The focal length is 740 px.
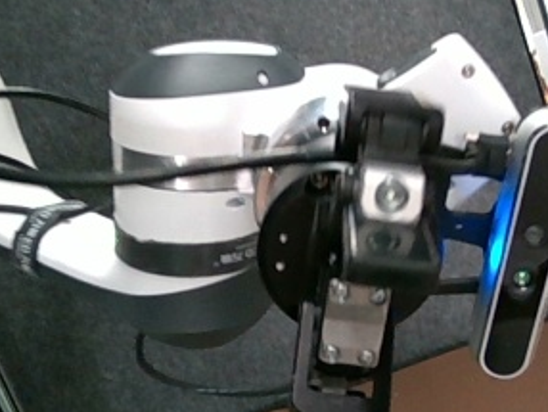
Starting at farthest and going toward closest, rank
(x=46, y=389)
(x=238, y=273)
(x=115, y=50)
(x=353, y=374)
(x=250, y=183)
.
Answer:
(x=46, y=389) > (x=115, y=50) > (x=238, y=273) > (x=250, y=183) > (x=353, y=374)

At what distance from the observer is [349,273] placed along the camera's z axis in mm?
281

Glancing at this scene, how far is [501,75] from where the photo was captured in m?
1.308

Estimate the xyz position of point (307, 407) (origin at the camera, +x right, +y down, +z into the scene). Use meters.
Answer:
(0.017, 0.101, 0.368)

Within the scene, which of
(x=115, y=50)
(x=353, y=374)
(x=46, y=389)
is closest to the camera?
(x=353, y=374)

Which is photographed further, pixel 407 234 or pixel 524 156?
pixel 524 156

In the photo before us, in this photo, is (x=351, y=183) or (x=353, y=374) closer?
(x=351, y=183)

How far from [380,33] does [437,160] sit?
104.8 cm

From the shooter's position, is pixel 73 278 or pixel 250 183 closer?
pixel 250 183

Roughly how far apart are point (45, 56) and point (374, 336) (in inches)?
45.69

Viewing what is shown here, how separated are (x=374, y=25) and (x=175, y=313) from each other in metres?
0.993

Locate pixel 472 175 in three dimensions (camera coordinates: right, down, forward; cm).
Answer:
(8.6, -1.3, 31.9)

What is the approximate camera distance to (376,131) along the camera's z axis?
0.298 metres

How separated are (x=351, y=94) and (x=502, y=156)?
73 millimetres

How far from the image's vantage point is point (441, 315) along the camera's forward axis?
1.360 meters

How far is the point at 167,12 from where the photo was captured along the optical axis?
1331mm

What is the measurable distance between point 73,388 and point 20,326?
6.21 inches

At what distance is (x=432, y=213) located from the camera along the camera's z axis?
0.289 m

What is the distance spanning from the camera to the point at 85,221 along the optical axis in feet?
1.565

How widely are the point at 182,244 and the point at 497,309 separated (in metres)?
0.169

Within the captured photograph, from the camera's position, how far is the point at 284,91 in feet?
1.224

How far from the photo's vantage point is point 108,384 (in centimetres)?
143.8

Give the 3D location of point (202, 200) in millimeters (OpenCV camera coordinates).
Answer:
(-38, -3, 395)
